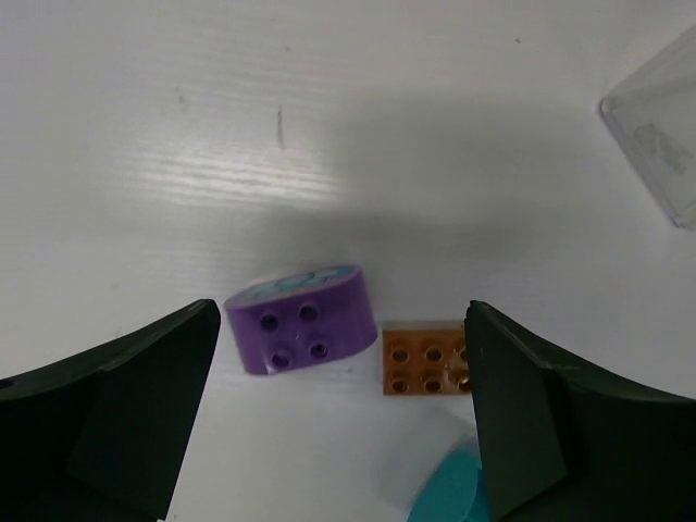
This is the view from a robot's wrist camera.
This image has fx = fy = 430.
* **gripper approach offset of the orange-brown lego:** 1.4cm.
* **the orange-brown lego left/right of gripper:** Right.
